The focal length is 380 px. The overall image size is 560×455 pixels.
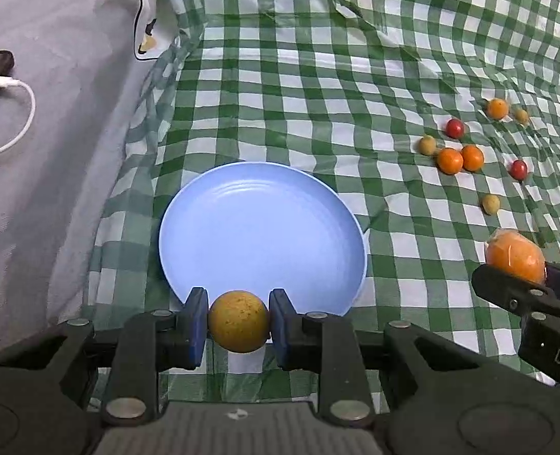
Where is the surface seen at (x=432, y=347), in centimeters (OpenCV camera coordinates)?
(3.9, 3.0, 8.8)

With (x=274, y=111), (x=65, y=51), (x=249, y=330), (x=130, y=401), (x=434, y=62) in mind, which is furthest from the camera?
(x=434, y=62)

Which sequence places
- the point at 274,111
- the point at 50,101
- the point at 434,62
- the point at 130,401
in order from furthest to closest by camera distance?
the point at 434,62 → the point at 274,111 → the point at 50,101 → the point at 130,401

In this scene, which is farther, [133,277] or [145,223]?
[145,223]

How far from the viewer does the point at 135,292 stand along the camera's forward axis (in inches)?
11.69

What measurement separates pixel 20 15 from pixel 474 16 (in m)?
0.755

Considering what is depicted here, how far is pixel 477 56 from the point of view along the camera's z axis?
2.113 ft

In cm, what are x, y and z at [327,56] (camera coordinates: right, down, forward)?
(8.2, -27.7, 57.3)

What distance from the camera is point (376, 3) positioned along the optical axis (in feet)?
1.888

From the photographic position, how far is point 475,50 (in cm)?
64.2

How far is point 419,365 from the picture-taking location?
7.7cm

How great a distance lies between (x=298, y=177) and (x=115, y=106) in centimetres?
25.2

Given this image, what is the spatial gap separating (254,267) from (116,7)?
0.359 meters

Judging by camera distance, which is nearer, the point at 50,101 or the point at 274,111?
the point at 50,101

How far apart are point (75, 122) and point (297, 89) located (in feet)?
1.052

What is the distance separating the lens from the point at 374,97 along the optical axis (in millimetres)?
540

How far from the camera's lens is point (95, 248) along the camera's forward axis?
310 mm

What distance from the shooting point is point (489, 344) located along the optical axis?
0.354m

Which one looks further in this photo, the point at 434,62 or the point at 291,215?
the point at 434,62

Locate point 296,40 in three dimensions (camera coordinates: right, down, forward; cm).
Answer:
(3.2, -31.0, 58.1)

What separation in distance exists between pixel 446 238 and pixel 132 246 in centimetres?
34.5

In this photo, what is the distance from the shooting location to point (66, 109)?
0.297 metres

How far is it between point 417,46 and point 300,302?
0.529 m
